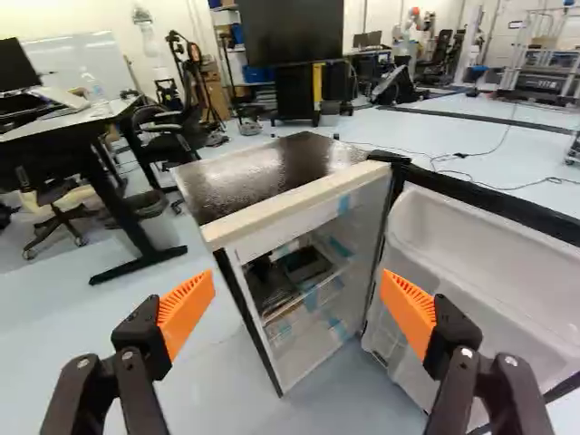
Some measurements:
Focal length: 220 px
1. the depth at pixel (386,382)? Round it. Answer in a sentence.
Pixel (386,382) sits 31 inches from the camera.
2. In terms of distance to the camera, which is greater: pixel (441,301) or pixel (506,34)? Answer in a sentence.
Of pixel (441,301) and pixel (506,34), the camera is farther from pixel (506,34).
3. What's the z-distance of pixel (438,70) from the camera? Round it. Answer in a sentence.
Looking through the camera, pixel (438,70) is about 249 inches away.
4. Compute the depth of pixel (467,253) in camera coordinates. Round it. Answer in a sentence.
In camera coordinates, pixel (467,253) has a depth of 17 inches.
